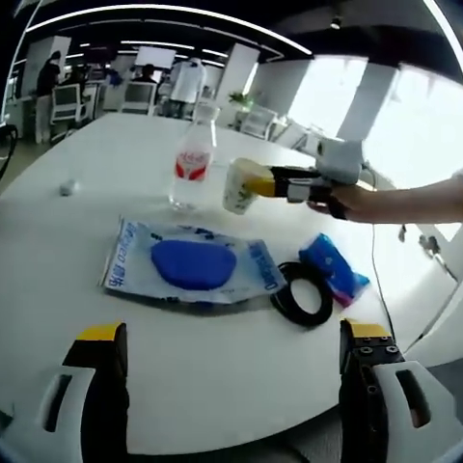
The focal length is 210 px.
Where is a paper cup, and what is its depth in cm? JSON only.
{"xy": [244, 169], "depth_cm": 30.1}
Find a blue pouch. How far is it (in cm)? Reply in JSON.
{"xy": [347, 284], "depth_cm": 29.2}
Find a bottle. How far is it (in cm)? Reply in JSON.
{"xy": [198, 147], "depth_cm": 26.2}
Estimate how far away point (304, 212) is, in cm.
48.8
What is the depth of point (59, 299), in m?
0.16
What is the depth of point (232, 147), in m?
0.75
